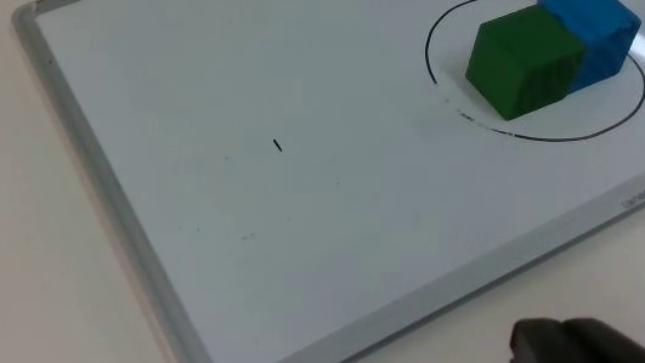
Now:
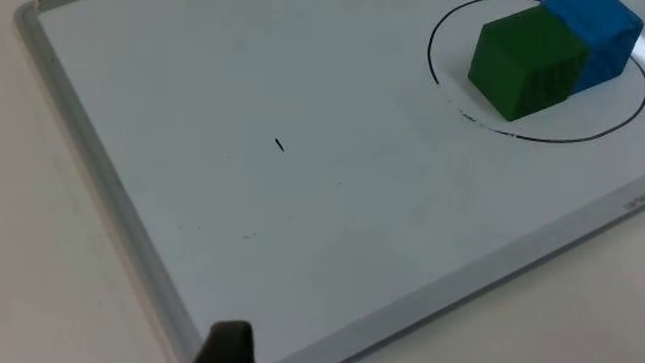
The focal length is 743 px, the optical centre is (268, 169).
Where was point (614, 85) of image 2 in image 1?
[611, 83]
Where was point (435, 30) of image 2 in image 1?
[432, 30]
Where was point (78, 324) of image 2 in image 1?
[77, 326]
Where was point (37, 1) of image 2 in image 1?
[34, 3]
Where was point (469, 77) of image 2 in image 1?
[467, 76]
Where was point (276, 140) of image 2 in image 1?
[274, 141]
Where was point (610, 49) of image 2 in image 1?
[607, 47]
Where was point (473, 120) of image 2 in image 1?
[471, 120]
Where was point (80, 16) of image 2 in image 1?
[78, 18]
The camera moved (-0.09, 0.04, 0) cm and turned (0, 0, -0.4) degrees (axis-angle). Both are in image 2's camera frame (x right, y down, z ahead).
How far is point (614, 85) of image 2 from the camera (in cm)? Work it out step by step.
Match in image 1: (611, 83)
Lens distortion: small
Corrected for the turn = (611, 83) rotated by (0, 0, 0.4) degrees = (612, 85)
Disparity in x = 612 - 614 = -2 px, too small to triangulate
Depth by eye ≈ 53.5 cm
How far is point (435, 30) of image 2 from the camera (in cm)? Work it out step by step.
Match in image 1: (432, 30)
Lens distortion: small
Corrected for the turn = (432, 30) rotated by (0, 0, 0.4) degrees = (433, 31)
Disparity in x = 433 - 435 = -2 px, too small to triangulate
Depth by eye ≈ 58.1 cm
